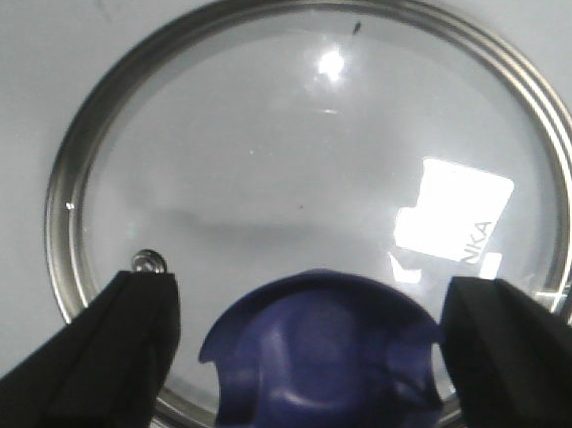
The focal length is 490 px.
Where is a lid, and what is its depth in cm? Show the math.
Pixel: (405, 168)
Opposite edges: (56, 294), (554, 95)
Span in the image = √((554 - 56)² + (294 - 95)²) = 536 px
Actual span ≈ 16.4 cm
Depth = focal length · actual span / span in the image = 490 · 16.4 / 536 = 15.0 cm
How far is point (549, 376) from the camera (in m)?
0.081
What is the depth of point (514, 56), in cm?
13.9
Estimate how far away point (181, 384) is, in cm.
18.5
